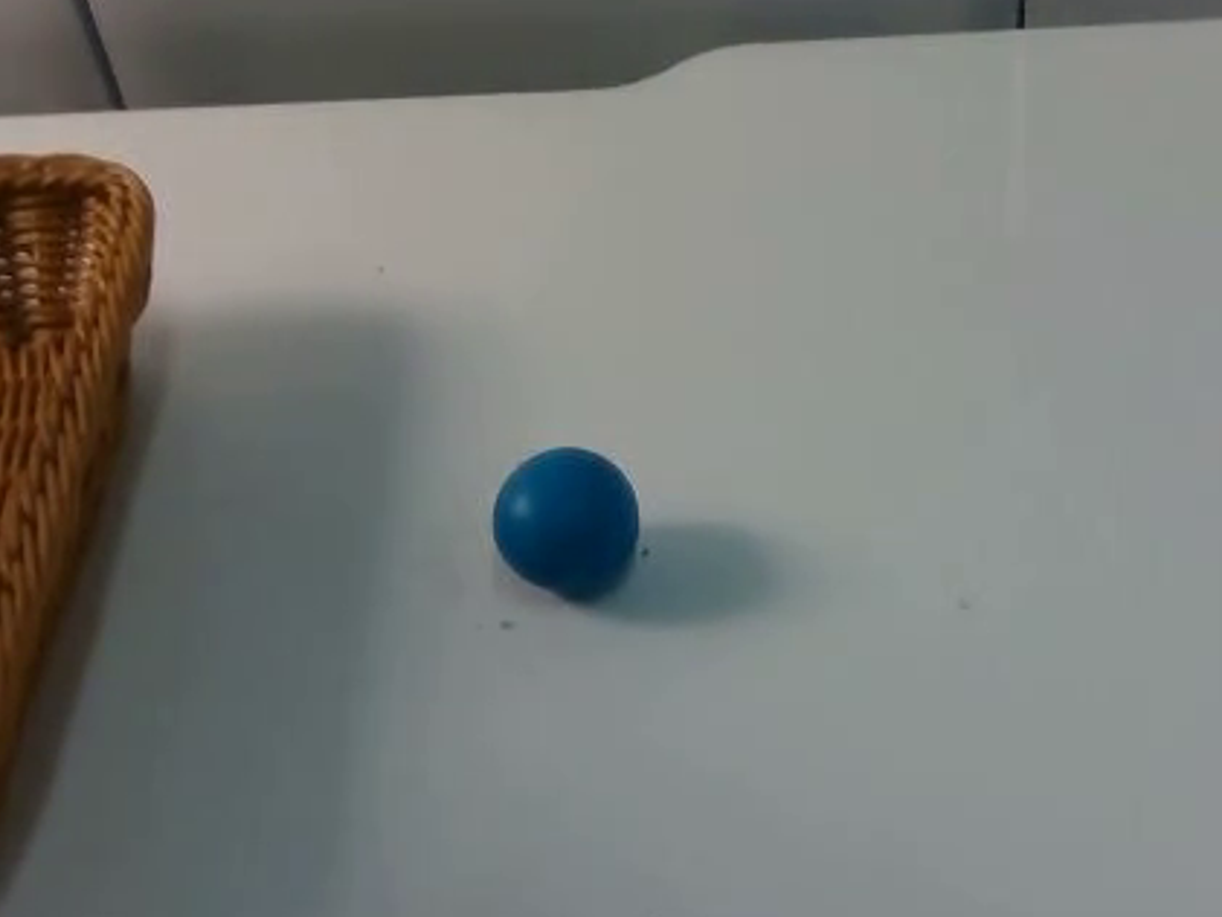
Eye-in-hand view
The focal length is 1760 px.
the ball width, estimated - 4.1 cm
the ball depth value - 50.6 cm
